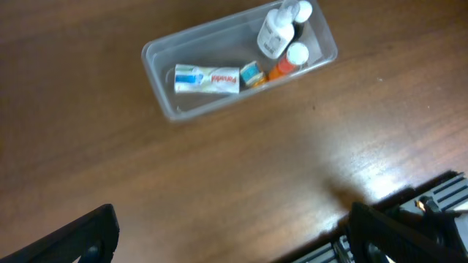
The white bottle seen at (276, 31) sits 16 inches from the camera.
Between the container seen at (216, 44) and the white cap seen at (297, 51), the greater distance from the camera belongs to the container.
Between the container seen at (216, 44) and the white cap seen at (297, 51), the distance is 7 inches.
